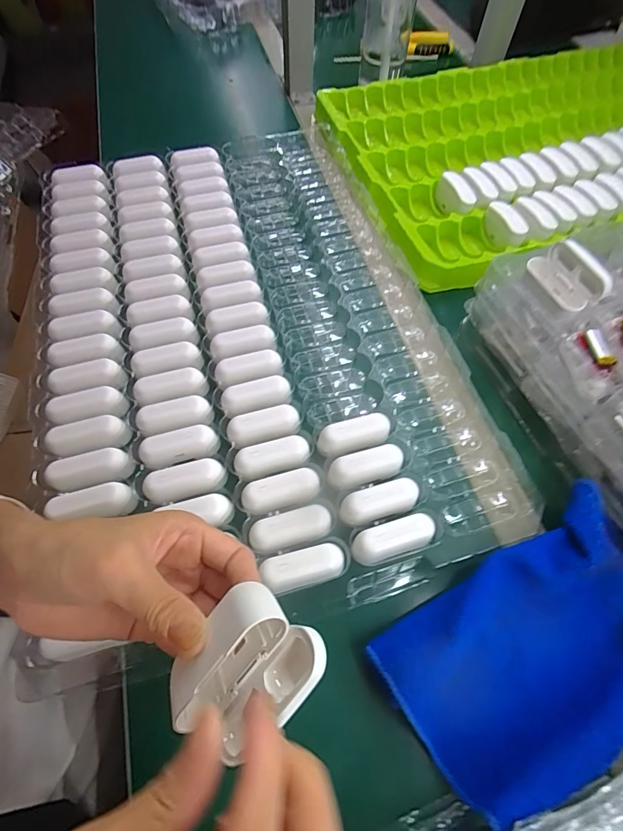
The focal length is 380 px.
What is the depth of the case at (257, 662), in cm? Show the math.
Edges: (276, 597), (174, 731)
True size ≈ 7.3 cm
Apparent size = √((276 - 174)² + (731 - 597)²) = 168 px
Distance = focal length × true size / apparent size = 380 × 7.3 / 168 = 16.5 cm
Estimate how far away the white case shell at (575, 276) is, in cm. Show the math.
Edges: (549, 248), (599, 301)
True size ≈ 6.4 cm
Apparent size = √((599 - 549)² + (301 - 248)²) = 73 px
Distance = focal length × true size / apparent size = 380 × 6.4 / 73 = 33.3 cm
